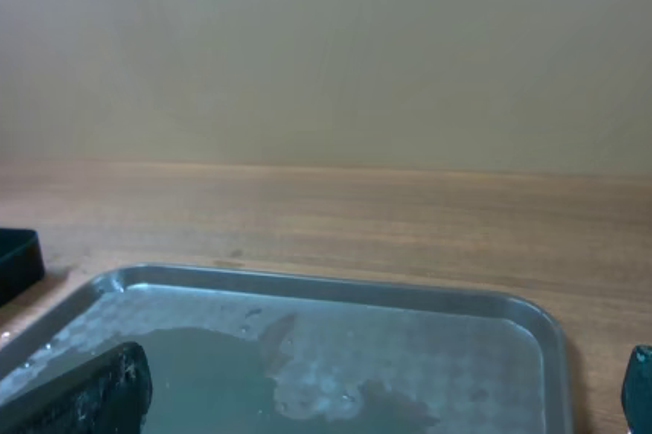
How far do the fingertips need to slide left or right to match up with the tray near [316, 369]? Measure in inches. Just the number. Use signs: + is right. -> -2.0
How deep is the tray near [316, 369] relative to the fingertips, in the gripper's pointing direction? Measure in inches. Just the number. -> 7.3
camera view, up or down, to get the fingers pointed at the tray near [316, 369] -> down
